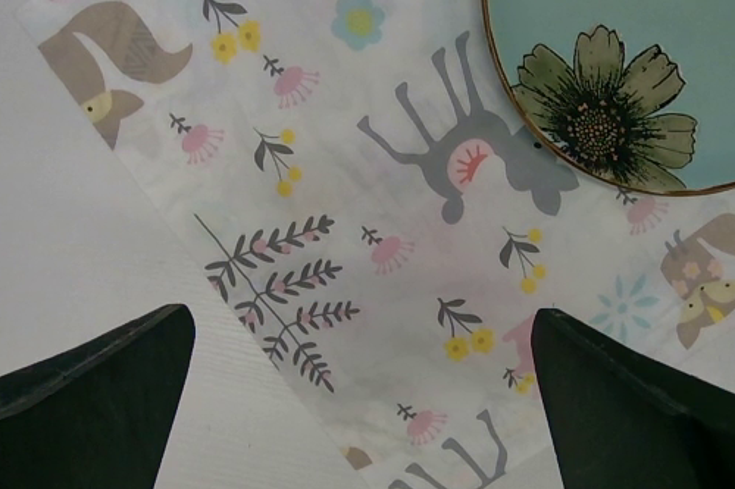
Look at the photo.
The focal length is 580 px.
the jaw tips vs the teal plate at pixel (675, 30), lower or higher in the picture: lower
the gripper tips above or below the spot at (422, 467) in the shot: above
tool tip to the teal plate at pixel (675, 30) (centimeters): 24.0
